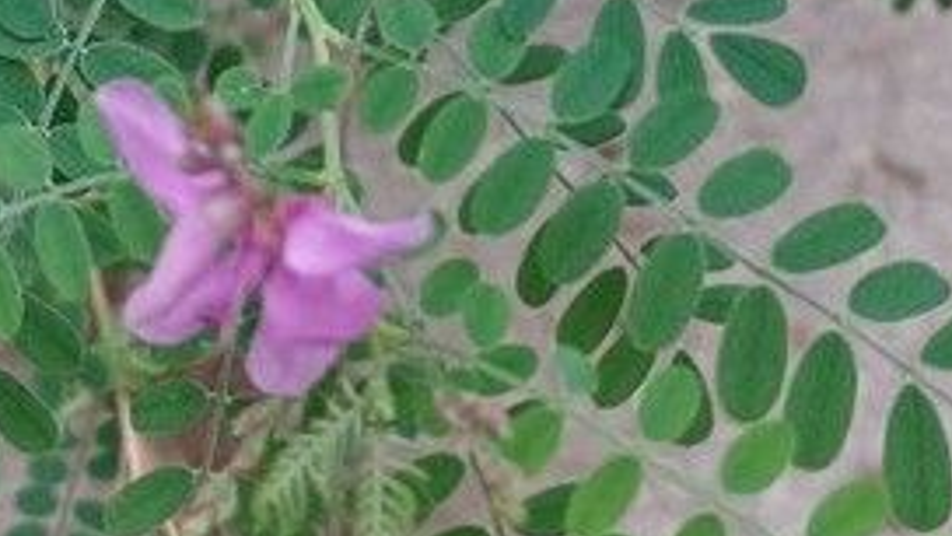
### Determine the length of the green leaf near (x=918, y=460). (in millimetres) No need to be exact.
15mm.

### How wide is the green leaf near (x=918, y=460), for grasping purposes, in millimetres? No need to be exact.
6mm.

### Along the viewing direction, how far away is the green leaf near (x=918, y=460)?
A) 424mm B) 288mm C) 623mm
A

